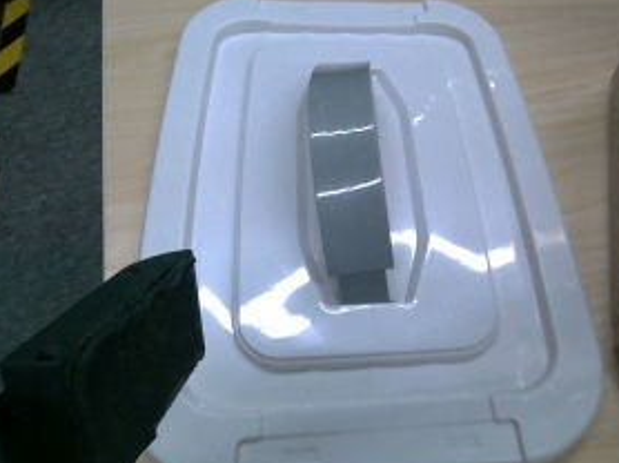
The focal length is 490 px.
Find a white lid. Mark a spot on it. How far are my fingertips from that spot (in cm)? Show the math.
Where the fingertips would meet: at (417, 279), depth: about 11.4 cm
White lid: at (368, 237), depth: about 16.9 cm
Forward = object depth - fingertip depth = 16.9 - 11.4 = 5.5 cm
Right of the fingertips: about -1.2 cm
Down from the fingertips: about -1.1 cm
Straight-line distance = sqrt(forward^2 + right^2 + down^2) = sqrt(5.5^2 + (-1.2)^2 + (-1.1)^2) = 5.7 cm
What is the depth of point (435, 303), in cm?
18.3
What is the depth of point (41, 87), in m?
1.035
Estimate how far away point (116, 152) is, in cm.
21.7
